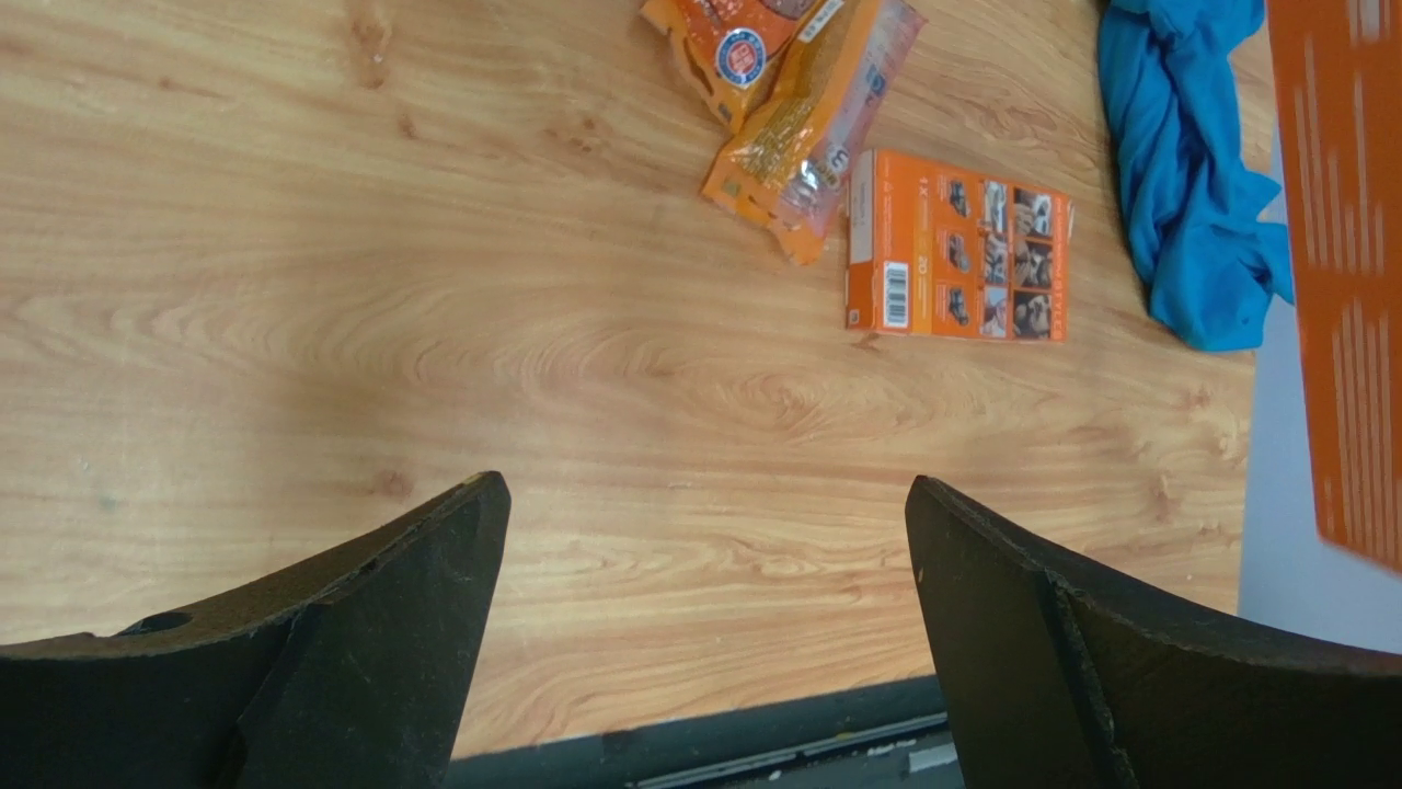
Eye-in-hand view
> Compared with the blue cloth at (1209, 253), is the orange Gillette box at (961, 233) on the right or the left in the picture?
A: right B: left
B
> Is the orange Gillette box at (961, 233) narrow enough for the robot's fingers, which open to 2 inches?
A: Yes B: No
B
